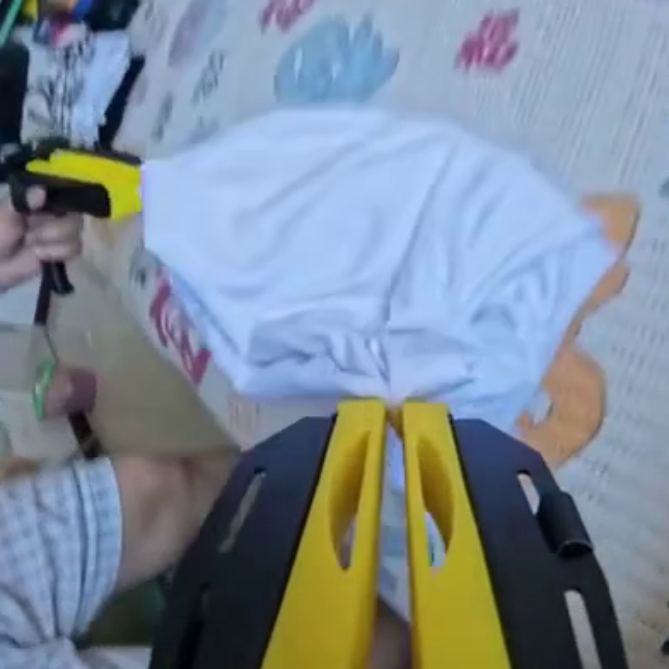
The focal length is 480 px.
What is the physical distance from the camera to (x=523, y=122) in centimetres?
25.6

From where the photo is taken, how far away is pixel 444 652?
0.185 feet

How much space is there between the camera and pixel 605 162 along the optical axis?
0.219m

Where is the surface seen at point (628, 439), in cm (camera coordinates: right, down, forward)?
(13.7, 4.5, 19.2)

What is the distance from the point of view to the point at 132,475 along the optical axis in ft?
1.612

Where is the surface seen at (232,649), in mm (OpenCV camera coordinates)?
(-16, 45, 60)

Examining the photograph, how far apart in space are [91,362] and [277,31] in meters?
2.225

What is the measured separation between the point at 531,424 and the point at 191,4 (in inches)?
32.30

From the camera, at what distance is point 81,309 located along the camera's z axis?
258.6cm

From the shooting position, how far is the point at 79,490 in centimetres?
44.6

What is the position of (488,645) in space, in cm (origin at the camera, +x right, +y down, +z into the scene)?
(2.1, 4.4, 5.6)

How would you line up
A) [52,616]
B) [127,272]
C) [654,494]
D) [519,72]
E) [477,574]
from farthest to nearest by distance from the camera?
[127,272] → [52,616] → [519,72] → [654,494] → [477,574]

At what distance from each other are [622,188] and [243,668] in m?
0.252

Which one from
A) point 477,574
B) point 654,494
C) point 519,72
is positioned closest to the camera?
point 477,574

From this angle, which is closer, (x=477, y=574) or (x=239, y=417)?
(x=477, y=574)

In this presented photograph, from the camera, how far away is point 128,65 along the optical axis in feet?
2.635

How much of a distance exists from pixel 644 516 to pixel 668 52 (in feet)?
0.796

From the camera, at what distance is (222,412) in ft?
1.424

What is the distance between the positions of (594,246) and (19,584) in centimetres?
52.4

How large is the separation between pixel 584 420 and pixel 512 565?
6.62 inches

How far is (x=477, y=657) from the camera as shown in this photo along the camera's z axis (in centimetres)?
5.5

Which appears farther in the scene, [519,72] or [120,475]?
[120,475]

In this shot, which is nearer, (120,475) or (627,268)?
(627,268)
